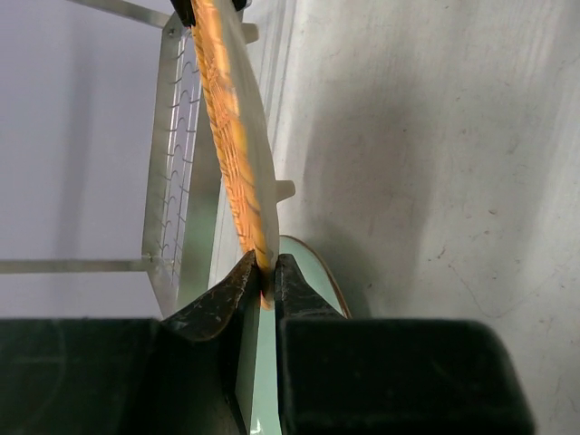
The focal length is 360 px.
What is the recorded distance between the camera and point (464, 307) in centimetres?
16.7

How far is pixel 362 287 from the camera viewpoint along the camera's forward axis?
0.759ft

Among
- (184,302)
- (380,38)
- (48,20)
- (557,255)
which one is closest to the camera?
(557,255)

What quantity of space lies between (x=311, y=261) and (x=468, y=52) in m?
0.151

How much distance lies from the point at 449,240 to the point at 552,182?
0.168ft

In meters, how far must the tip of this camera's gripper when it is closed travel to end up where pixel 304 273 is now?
0.125

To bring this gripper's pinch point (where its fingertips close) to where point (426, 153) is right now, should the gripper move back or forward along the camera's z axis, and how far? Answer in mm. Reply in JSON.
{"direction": "forward", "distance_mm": 42}

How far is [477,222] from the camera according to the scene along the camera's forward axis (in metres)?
0.164

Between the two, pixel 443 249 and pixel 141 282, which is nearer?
pixel 443 249

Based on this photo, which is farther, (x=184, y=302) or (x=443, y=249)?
(x=184, y=302)

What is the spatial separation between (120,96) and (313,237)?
49.4 centimetres

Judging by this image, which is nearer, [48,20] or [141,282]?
[48,20]

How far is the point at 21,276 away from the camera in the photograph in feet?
1.918

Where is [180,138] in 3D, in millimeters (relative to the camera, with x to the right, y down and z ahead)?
(-146, -118, 508)

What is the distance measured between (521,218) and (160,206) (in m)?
0.532

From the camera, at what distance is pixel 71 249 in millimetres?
614

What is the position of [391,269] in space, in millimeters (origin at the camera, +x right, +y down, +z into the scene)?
(64, 29, 210)

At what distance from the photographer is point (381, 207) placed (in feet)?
0.721

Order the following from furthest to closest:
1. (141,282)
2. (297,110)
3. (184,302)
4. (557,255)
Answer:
(141,282) → (184,302) → (297,110) → (557,255)

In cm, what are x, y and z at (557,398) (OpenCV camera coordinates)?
(10.3, 6.7, 13.3)

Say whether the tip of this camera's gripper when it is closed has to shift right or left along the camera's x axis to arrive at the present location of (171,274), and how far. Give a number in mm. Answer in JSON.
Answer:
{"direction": "left", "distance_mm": 159}

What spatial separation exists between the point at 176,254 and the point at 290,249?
12.88 inches

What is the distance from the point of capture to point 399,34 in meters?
0.213

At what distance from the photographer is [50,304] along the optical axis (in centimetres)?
61.0

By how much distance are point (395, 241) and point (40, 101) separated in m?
0.602

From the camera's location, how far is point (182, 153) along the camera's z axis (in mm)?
497

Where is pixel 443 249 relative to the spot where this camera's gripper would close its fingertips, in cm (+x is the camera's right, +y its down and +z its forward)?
(8.6, -0.2, 3.0)
